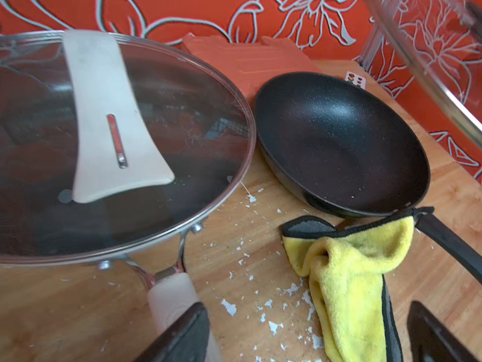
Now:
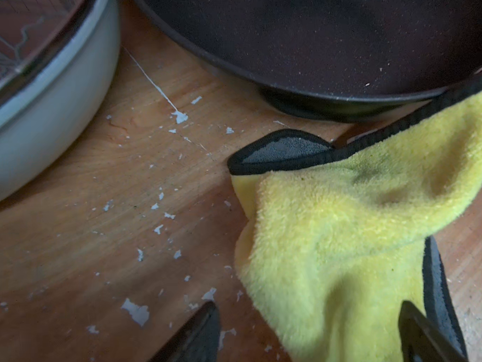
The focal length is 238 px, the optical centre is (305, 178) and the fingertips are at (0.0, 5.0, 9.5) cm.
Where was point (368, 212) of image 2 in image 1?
[364, 257]
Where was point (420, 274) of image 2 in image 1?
[380, 299]
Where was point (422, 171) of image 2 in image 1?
[382, 247]
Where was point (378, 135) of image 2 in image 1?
[362, 228]
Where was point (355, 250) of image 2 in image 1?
[360, 271]
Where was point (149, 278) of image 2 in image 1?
[236, 289]
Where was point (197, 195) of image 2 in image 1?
[261, 245]
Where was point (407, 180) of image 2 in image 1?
[376, 250]
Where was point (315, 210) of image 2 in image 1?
[349, 252]
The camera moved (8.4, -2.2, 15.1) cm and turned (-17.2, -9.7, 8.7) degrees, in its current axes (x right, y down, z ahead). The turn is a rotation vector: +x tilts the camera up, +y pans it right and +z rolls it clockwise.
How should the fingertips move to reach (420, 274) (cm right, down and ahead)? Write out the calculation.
In image 1: (380, 299)
Lens distortion: small, but non-square pixels can throw off triangulation
Estimated depth: about 13.9 cm
Right of the camera: about 6.7 cm
Down from the camera: about 5.3 cm
Offset = (right, down, depth) - fingertips = (6.7, 5.3, 13.9) - (0.0, 5.0, 9.5) = (6.7, 0.3, 4.4) cm
Would closing now pinch that exact spot? no
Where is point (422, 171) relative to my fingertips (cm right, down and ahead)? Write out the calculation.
In image 1: (382, 247)
Lens distortion: small, but non-square pixels can throw off triangulation
Estimated depth: about 13.0 cm
Right of the camera = (x - centre x) * depth / focal length = (422 - 305) * 13.0 / 238 = 6.4 cm
Down from the camera = (y - centre y) * depth / focal length = (171 - 178) * 13.0 / 238 = -0.4 cm
Offset = (right, down, depth) - fingertips = (6.4, -0.4, 13.0) - (0.0, 5.0, 9.5) = (6.4, -5.4, 3.5) cm
Would closing now pinch that exact spot? no
